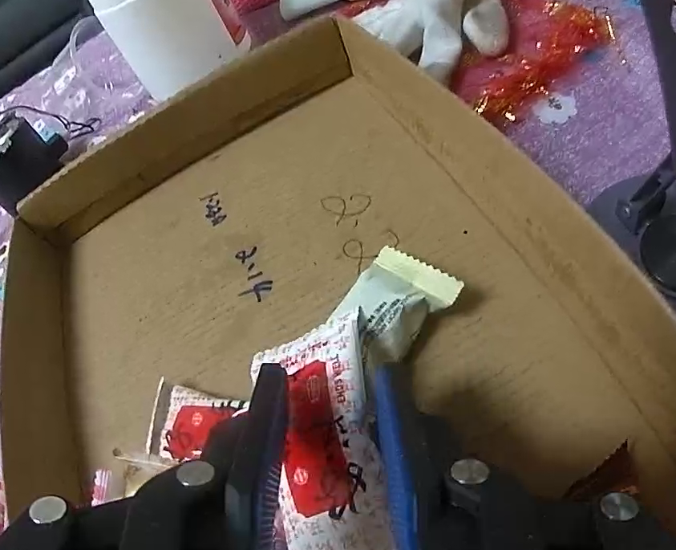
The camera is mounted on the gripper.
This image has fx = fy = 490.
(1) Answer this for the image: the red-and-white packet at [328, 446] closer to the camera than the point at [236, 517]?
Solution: no
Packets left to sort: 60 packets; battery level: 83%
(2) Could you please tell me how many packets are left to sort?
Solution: There are 60 packets left to sort.
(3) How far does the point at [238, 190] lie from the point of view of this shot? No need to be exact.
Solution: approximately 9 inches
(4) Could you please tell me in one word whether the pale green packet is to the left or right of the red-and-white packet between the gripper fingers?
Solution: Right
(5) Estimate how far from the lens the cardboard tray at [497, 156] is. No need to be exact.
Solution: approximately 6 inches
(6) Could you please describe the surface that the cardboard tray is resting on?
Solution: The tray is resting on a purple cloth.
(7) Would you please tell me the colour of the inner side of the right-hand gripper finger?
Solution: The inner side of the right-hand gripper finger is blue.
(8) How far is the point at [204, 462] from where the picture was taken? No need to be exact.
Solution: approximately 3 inches
